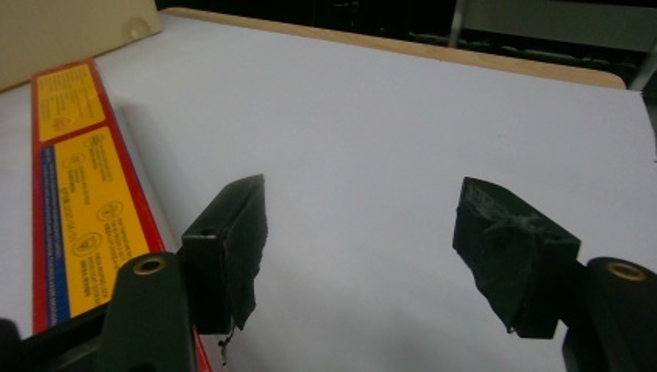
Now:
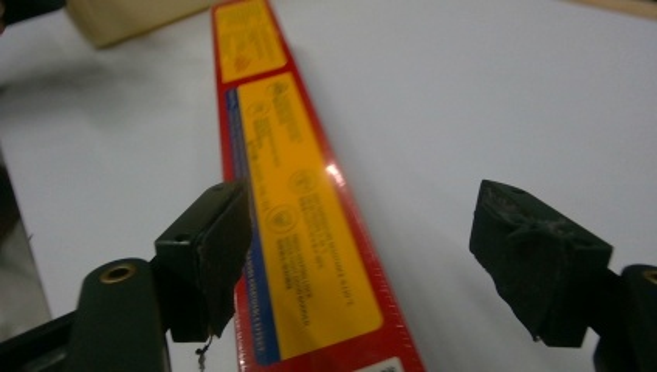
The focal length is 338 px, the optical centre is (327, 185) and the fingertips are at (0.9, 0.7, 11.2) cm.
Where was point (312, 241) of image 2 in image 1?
[112, 254]
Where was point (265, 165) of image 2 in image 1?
[76, 204]
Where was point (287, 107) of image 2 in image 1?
[102, 154]
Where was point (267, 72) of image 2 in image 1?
[85, 128]
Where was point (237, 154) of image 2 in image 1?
[49, 201]
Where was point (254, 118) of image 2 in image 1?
[69, 168]
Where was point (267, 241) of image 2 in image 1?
[71, 263]
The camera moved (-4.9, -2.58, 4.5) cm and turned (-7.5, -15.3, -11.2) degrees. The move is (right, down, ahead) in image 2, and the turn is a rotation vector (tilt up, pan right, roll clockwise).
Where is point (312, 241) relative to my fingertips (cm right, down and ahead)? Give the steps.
Match in image 1: (112, 254)
Lens distortion: small
Without the rotation = (112, 254) rotated by (7.5, 15.3, 11.2) degrees = (220, 174)
Parallax in x = 220 - 312 = -92 px
Pixels from centre = 220 - 327 = -107 px
Depth = (focal length × move right - pixels from centre × move ahead) / parallax = (338 × (-4.9) - (-107) × 4.5) / (-92) = (-1656.2 - (-481.5)) / (-92) = -1174.7 / (-92) = 12.8 cm
Right of the camera = (x - centre x) × depth / focal length = (312 - 327) × 12.8 / 338 = -0.6 cm
Down from the camera = (y - centre y) × depth / focal length = (241 - 185) × 12.8 / 338 = 2.1 cm
From the fingertips = (right, down, depth) - fingertips = (-0.6, 2.1, 12.8) - (0.9, 0.7, 11.2) = (-1.5, 1.4, 1.6) cm
Between the fingers? no
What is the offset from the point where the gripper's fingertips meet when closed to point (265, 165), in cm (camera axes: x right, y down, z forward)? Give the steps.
Match in image 1: (76, 204)
Lens distortion: small
Without the rotation = (76, 204) rotated by (7.5, 15.3, 11.2) degrees = (198, 125)
Parallax in x = 198 - 265 = -67 px
Pixels from centre = 198 - 327 = -129 px
Depth = (focal length × move right - pixels from centre × move ahead) / parallax = (338 × (-4.9) - (-129) × 4.5) / (-67) = (-1656.2 - (-580.5)) / (-67) = -1075.7 / (-67) = 16.1 cm
Right of the camera = (x - centre x) × depth / focal length = (265 - 327) × 16.1 / 338 = -3.0 cm
Down from the camera = (y - centre y) × depth / focal length = (165 - 185) × 16.1 / 338 = -1.0 cm
From the fingertips = (right, down, depth) - fingertips = (-3.0, -1.0, 16.1) - (0.9, 0.7, 11.2) = (-3.9, -1.7, 4.9) cm
Between the fingers? no
